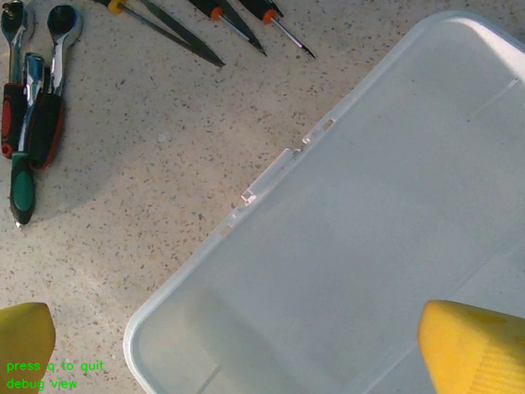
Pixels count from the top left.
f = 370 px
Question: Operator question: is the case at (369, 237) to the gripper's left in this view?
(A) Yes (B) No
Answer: B

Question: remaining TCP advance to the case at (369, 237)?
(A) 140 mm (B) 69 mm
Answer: A

